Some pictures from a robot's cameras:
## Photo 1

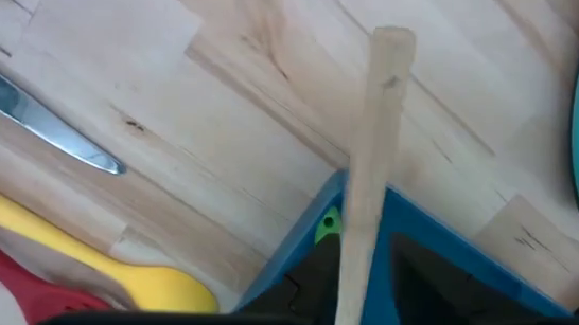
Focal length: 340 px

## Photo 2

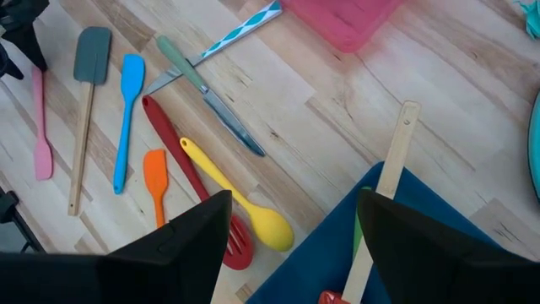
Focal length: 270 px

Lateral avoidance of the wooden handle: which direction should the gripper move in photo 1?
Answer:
Left
